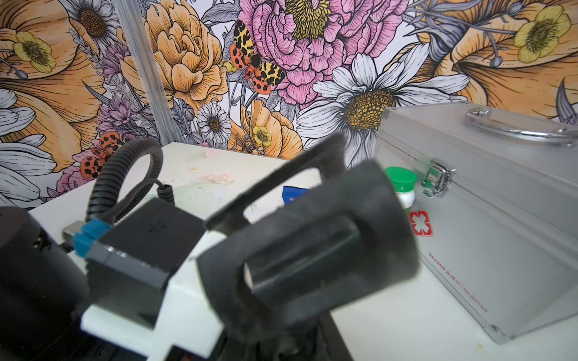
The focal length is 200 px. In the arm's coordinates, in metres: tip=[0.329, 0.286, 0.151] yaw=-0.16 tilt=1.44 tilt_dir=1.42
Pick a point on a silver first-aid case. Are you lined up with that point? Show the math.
Silver first-aid case: pixel (501, 203)
Spot straight below the gripper: (285, 304)
Error right in the image ≈ 0.198 m
Error up in the image ≈ 0.098 m
Image right, in the arm's axes = (cos(yaw), sin(yaw)) = (cos(-0.16), sin(-0.16)) = (0.987, -0.159)
Image up, in the arm's axes = (-sin(yaw), cos(yaw)) = (0.159, 0.987)
Move = error right · image right + error up · image up = 0.198 · (0.987, -0.159) + 0.098 · (0.159, 0.987) = (0.211, 0.065) m
New position = tip + move = (0.329, 0.286) + (0.211, 0.065) = (0.540, 0.351) m
Distance to move = √(0.211² + 0.065²) = 0.221 m
Lined up (within 0.02 m)? 0.221 ≥ 0.02, so no
